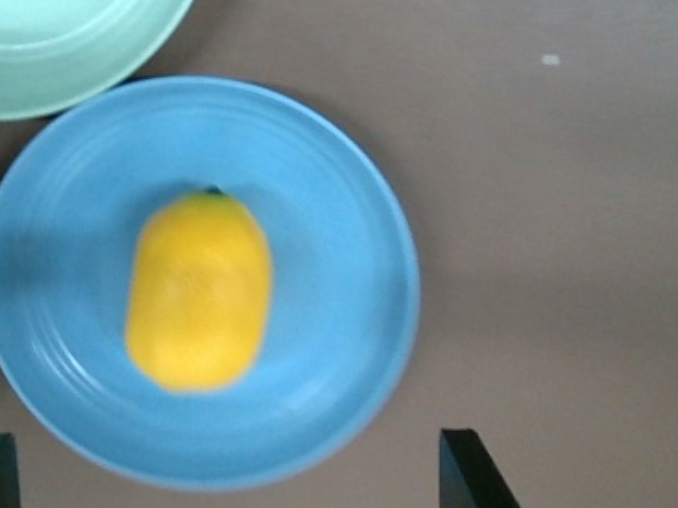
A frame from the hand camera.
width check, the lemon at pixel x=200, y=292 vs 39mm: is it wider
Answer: yes
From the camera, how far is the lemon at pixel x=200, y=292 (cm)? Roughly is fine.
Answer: 28cm
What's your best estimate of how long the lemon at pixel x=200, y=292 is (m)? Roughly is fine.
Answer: 0.08m
